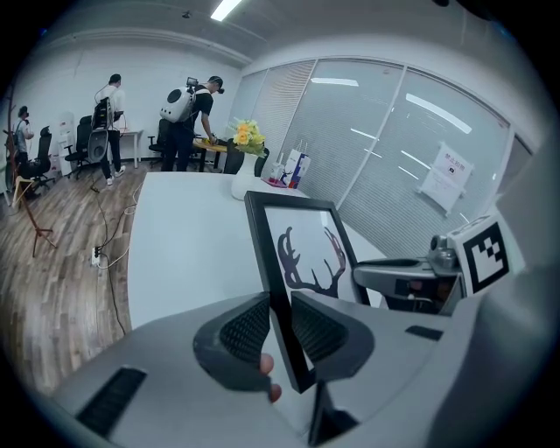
Please tell me the depth of the white vase located at [241, 175] as seen from the camera. Use meters.
0.523

Which is closest to the camera between pixel [211, 113] and pixel [253, 331]?
pixel [253, 331]

How far from the camera would you say pixel [302, 243] is? Use meters.
0.145

Is it the case that pixel [241, 105] lies farther from the camera than pixel [353, 158]? Answer yes or no.
Yes.

Is pixel [305, 126] more distant from the camera than 3 meters? Answer yes or no.
No.

